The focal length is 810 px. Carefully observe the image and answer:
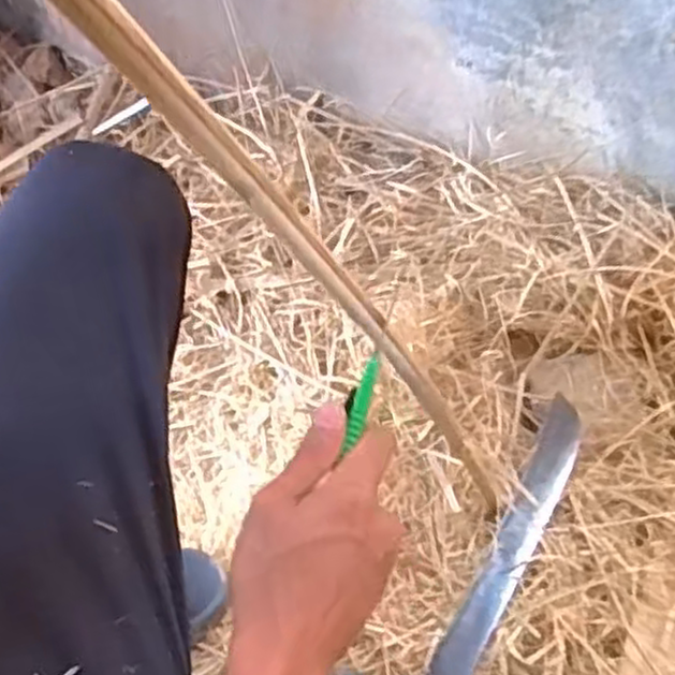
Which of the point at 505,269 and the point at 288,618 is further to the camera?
the point at 505,269

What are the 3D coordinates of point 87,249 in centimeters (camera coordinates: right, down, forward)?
(-13.9, -4.9, 44.4)

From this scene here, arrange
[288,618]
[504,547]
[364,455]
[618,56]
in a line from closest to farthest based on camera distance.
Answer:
[288,618]
[364,455]
[504,547]
[618,56]

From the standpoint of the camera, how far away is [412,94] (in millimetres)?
953

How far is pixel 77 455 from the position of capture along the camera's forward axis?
0.41 meters

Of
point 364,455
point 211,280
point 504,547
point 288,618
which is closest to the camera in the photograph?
point 288,618

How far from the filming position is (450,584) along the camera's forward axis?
711 mm

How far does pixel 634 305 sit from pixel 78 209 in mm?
598

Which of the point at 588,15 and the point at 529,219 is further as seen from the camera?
the point at 529,219

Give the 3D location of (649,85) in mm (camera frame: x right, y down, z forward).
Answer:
(310, -251, 818)

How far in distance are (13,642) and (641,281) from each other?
0.68 meters

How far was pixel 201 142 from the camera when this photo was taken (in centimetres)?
28.5

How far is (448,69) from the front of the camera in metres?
0.90

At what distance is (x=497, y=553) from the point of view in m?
0.72

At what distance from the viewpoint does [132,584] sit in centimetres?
39.6

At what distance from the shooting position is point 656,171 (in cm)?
89.7

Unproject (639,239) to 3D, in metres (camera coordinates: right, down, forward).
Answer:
(0.318, -0.103, 0.869)

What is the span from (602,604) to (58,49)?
1.00 metres

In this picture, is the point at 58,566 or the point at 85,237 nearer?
the point at 58,566

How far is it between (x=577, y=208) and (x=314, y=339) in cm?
32.2

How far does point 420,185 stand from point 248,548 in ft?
2.18

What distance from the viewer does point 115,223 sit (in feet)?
1.47

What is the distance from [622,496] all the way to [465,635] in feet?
0.61
